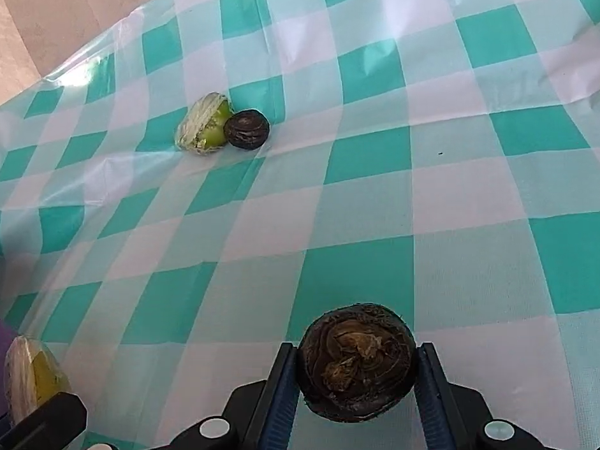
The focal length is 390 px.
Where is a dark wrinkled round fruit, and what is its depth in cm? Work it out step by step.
Position in the image: (359, 355)
Endpoints: (299, 362), (416, 362)
Size in the image = 416 − 299 = 117 px
Physical size ≈ 3.5 cm
Depth = focal length × physical size / size in the image = 390 × 3.5 / 117 = 11.7 cm
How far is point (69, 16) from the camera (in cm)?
61.7
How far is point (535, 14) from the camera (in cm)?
25.7
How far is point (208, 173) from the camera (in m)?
0.312
